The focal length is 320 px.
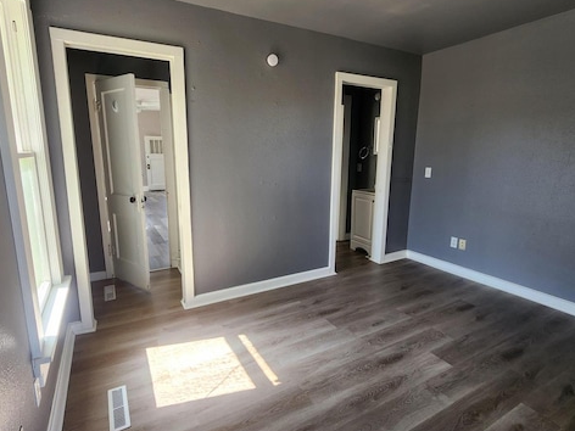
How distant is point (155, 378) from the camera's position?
2.05 metres

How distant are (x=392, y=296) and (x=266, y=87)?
2.36 m

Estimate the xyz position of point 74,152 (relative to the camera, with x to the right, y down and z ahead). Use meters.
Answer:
(-1.55, -0.46, 2.36)

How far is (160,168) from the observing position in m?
10.9

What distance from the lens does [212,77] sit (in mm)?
2726

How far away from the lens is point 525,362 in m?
2.23

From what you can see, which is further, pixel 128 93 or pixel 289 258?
pixel 289 258

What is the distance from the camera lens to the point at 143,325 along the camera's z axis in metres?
2.65

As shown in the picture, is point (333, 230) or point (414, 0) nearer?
point (414, 0)

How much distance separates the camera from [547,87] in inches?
113

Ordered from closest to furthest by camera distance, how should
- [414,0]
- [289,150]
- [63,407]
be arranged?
[63,407]
[414,0]
[289,150]

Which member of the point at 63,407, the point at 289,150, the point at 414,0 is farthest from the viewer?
the point at 289,150

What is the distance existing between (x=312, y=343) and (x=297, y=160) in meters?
1.75

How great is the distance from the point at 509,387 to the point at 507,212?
1868mm

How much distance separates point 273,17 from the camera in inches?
111

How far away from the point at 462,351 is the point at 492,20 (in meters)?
2.80

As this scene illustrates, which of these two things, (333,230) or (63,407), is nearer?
(63,407)

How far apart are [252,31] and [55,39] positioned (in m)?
1.48

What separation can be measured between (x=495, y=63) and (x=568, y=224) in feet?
5.50

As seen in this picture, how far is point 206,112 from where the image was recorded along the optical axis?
108 inches

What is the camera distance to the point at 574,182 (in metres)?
2.77

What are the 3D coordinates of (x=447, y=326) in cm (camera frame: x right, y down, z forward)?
(132, 92, 266)

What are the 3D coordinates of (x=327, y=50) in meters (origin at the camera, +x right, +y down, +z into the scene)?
(0.39, -1.65, 3.22)
